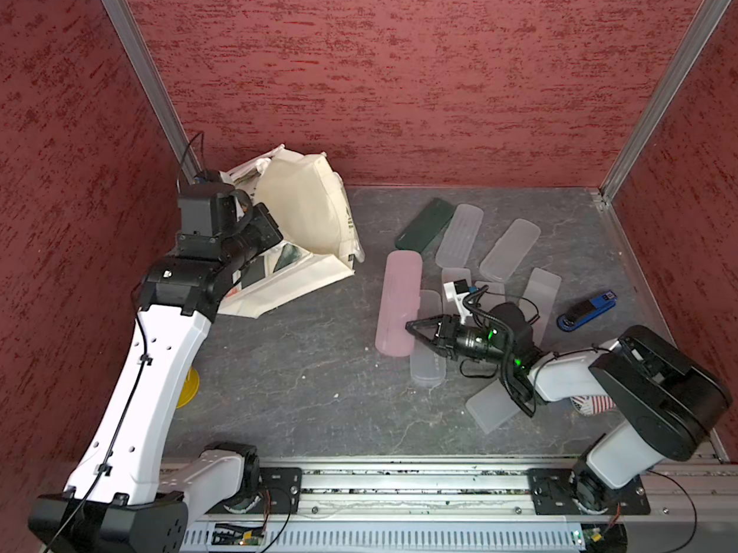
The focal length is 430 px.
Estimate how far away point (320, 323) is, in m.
0.965
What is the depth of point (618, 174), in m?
1.206
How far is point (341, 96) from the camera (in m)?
1.025
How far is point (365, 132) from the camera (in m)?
1.110
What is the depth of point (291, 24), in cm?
89.0
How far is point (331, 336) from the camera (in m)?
0.951
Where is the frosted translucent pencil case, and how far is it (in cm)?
(507, 255), 108.4 cm
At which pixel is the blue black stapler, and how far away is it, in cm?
(602, 302), 96.4 cm
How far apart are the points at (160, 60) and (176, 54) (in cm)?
4.9
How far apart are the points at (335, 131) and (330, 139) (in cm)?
2.7
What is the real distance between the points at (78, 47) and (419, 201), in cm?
82.3
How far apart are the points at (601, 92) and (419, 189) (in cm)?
52.1
